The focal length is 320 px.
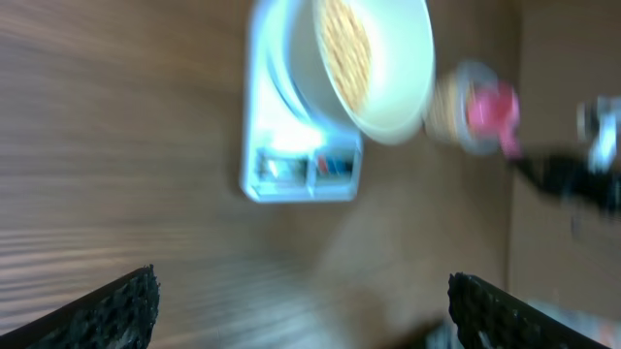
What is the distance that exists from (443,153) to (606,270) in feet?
1.56

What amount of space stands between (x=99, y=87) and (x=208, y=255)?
6.19 inches

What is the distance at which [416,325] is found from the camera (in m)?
0.53

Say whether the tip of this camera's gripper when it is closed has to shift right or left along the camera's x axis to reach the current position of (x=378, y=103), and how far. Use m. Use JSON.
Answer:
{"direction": "right", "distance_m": 0.075}

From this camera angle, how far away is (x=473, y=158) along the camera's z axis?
2.169 ft

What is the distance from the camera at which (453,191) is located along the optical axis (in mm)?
604

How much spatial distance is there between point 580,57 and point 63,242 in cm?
103.5

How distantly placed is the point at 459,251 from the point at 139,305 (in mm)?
659

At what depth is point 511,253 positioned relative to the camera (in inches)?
31.71

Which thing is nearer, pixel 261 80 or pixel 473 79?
pixel 261 80

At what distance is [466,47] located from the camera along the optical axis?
616mm

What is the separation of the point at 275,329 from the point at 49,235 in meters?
0.22

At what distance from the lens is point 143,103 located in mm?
240

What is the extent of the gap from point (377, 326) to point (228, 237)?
11.35 inches

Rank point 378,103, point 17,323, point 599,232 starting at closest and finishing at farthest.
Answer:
point 17,323, point 378,103, point 599,232

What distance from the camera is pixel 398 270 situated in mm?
486

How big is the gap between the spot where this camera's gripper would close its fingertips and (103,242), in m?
0.20

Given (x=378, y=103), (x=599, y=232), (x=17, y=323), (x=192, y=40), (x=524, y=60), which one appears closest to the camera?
(x=17, y=323)

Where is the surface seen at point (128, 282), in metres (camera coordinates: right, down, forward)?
(-0.047, 0.027, 0.080)

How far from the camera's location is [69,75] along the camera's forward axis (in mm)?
209

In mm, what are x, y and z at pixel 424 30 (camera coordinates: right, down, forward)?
(117, -150, 323)

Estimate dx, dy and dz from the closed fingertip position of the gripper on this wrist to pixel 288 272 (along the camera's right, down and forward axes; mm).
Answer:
(-24, 72, 247)

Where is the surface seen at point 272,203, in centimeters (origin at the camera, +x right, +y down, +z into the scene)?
(-4.0, 2.8, 32.4)

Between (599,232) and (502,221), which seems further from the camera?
(502,221)

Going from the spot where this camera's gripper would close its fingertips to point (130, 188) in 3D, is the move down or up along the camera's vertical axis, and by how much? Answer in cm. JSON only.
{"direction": "up", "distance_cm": 2.4}

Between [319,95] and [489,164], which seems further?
[489,164]

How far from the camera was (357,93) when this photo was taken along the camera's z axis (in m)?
0.34
